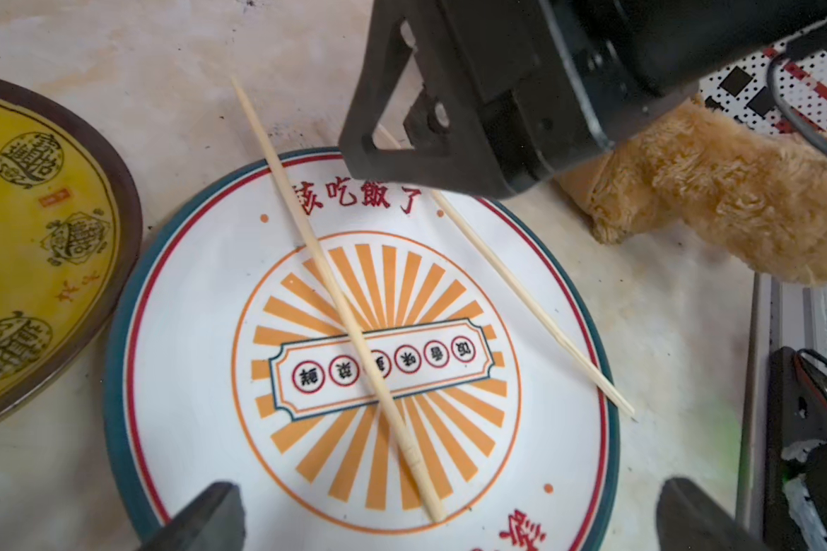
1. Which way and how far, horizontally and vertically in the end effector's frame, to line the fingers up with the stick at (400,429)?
0.018 m to the left, then 0.058 m down
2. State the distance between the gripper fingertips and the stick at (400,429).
0.093 m
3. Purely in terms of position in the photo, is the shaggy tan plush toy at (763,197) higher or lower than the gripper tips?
higher
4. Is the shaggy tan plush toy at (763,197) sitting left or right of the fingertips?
right
